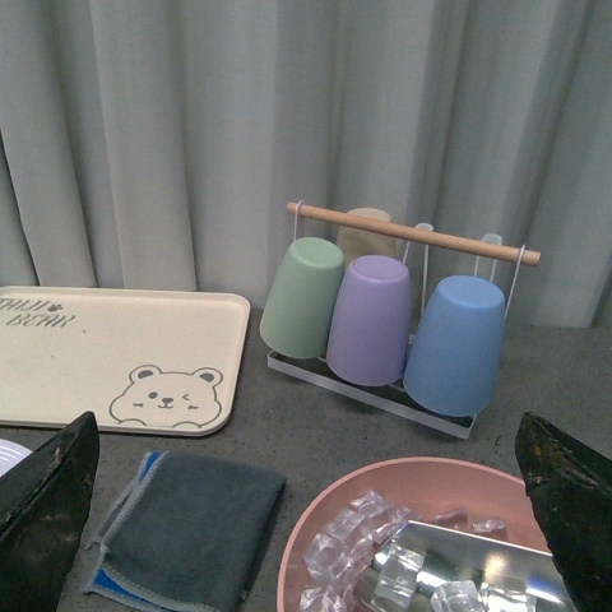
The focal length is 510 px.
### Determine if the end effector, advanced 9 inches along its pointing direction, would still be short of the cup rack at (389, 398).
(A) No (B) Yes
B

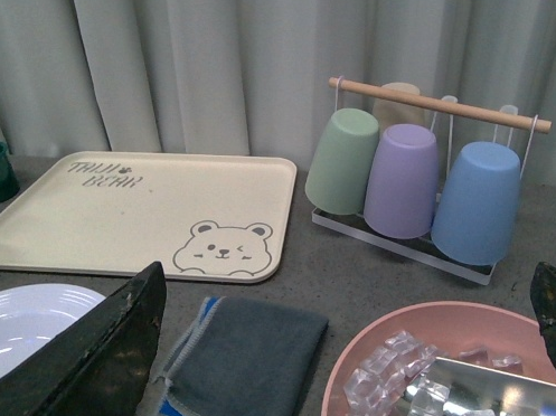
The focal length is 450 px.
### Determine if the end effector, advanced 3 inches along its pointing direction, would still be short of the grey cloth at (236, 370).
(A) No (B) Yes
B

